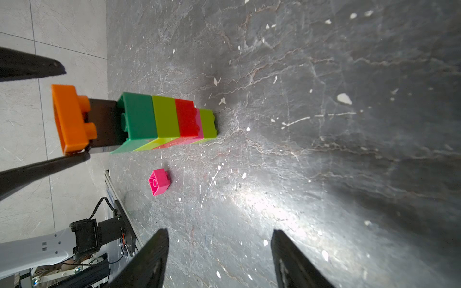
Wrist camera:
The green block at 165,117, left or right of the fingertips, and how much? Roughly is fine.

Left 0.05 m.

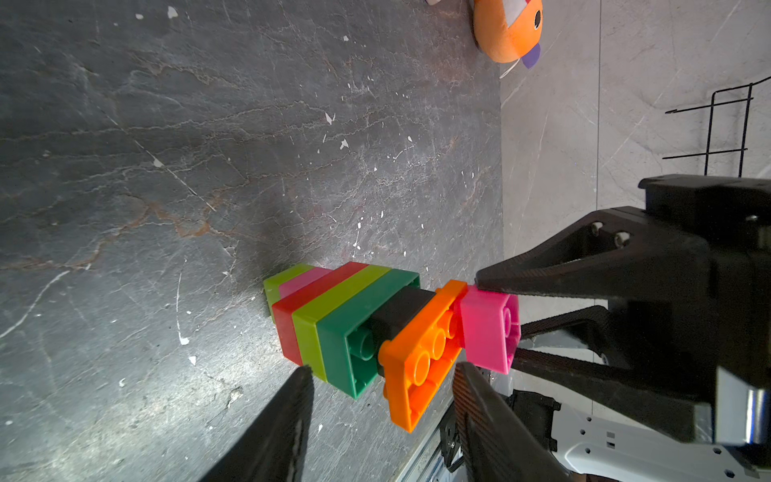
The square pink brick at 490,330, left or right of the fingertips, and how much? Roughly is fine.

Right 0.05 m.

